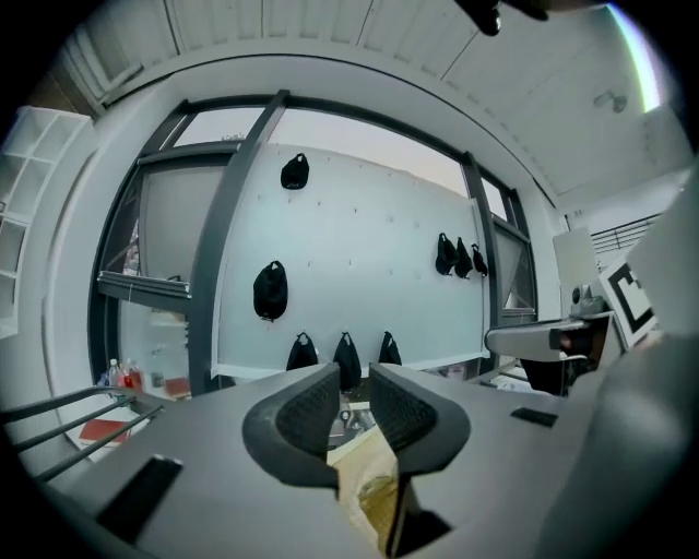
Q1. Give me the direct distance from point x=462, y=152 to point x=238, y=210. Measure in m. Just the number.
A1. 1.920

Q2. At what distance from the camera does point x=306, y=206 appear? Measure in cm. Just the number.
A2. 77.1

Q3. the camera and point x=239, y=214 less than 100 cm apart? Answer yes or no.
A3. Yes

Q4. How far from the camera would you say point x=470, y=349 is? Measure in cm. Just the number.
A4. 93.4

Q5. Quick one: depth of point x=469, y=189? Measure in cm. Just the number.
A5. 117.3

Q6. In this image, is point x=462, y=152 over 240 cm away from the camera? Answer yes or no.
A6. No

